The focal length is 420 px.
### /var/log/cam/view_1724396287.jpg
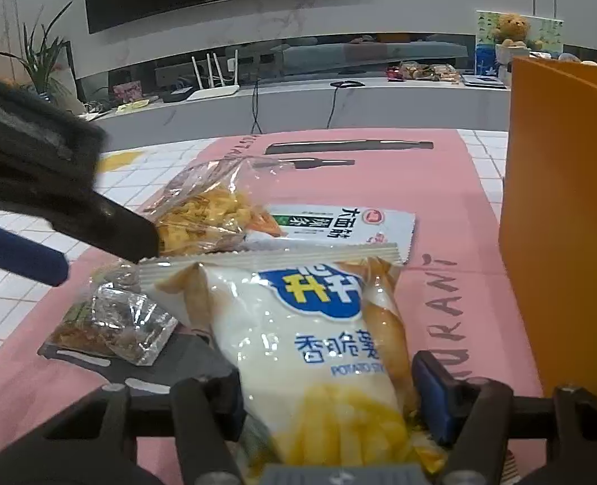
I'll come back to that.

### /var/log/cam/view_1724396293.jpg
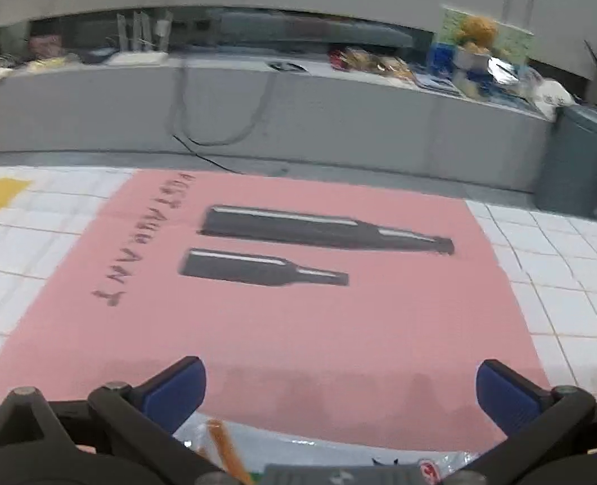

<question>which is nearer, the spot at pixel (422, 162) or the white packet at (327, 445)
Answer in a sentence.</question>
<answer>That would be the white packet at (327, 445).</answer>
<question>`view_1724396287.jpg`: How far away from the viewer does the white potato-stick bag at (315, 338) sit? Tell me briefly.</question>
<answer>Looks like 0.10 metres.</answer>
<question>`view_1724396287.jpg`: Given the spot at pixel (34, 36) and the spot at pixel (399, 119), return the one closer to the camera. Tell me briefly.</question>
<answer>The spot at pixel (399, 119), it seems.</answer>
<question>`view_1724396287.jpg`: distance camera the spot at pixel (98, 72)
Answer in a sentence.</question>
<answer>It's about 1.78 metres away.</answer>
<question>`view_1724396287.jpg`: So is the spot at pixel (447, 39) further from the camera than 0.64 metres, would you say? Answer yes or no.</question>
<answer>Yes</answer>
